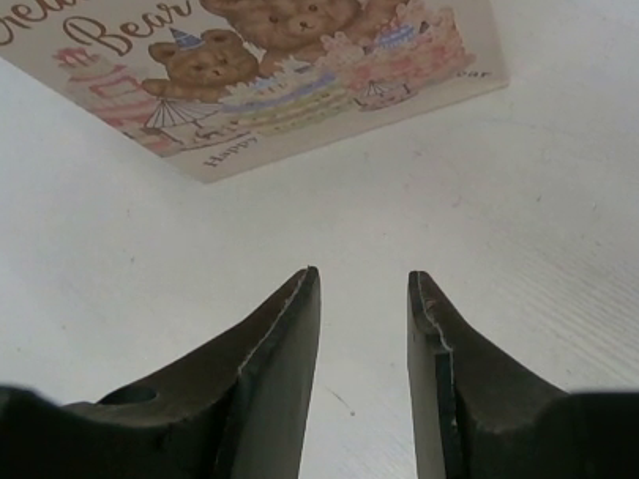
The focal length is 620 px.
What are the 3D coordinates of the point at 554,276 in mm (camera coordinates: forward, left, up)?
(324, -127, -20)

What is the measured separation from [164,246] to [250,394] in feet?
1.166

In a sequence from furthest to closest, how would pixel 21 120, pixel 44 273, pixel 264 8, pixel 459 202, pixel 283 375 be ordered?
pixel 21 120 > pixel 44 273 > pixel 459 202 > pixel 264 8 > pixel 283 375

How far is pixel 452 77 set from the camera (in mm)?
340

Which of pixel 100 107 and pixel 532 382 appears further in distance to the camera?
pixel 100 107

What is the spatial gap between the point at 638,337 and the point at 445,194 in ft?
0.428

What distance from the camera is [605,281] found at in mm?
314

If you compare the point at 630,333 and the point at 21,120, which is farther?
the point at 21,120

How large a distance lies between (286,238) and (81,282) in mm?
153

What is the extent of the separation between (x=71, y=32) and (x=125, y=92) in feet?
0.158

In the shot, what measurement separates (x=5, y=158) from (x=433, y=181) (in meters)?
0.336

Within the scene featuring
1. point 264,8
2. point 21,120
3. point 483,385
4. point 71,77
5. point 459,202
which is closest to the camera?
point 483,385

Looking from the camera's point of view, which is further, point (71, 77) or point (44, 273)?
point (44, 273)

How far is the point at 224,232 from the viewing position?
1.340 ft

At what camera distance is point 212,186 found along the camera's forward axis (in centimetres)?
42.1

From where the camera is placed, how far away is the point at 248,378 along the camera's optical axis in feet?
0.280

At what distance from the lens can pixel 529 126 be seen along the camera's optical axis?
34.9 cm

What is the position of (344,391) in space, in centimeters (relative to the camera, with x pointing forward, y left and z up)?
(35.3, -1.5, -8.6)

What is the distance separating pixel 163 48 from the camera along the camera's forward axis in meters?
0.276

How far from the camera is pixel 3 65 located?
1.725 feet

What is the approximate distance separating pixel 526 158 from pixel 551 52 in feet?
0.226

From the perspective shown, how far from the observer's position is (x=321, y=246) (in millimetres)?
381

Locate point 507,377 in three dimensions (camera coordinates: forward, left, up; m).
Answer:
(0.083, -0.026, -0.019)
